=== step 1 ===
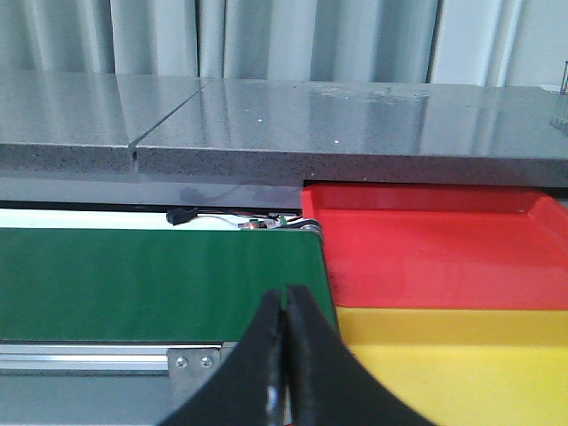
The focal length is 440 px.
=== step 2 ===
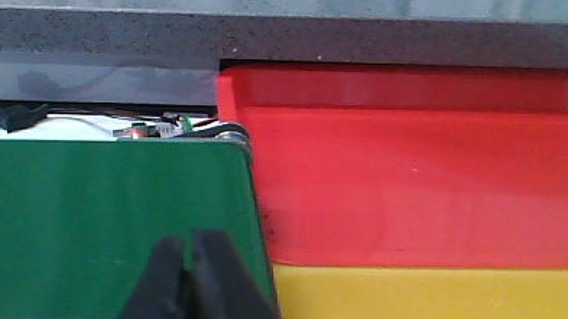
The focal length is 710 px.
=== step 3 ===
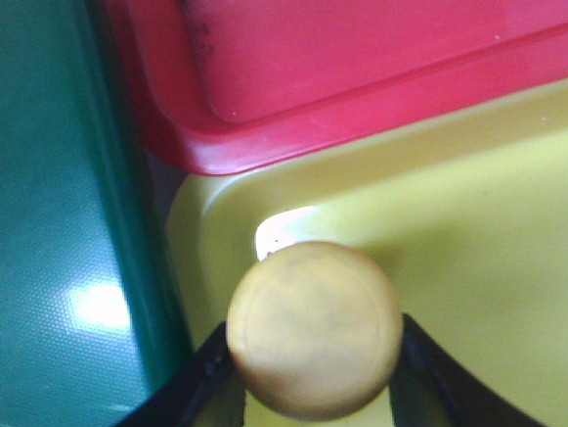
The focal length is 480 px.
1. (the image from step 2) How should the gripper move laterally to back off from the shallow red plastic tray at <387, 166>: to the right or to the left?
Left
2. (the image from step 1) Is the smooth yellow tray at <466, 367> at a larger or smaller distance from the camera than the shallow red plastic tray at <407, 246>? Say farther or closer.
Closer
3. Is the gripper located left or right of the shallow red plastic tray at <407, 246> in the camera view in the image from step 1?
Left
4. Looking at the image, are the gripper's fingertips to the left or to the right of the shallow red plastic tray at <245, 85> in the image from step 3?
Right
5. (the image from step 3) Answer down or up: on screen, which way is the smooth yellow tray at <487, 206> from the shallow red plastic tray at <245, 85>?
Down
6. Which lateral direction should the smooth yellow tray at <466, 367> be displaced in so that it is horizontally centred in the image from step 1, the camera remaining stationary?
Left
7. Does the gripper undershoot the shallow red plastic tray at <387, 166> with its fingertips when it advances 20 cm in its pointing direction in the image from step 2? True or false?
True
